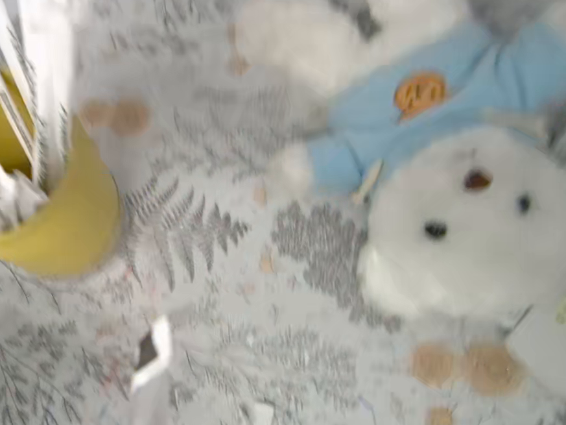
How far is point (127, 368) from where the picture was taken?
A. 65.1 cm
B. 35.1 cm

B.

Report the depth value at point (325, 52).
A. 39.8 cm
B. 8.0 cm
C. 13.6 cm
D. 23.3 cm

A.

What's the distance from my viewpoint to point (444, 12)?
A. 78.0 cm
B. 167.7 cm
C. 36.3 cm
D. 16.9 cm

C.

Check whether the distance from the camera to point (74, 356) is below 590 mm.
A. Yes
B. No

A.

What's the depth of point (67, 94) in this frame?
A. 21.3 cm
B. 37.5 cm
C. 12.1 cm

A.

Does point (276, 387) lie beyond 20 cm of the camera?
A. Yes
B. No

A.

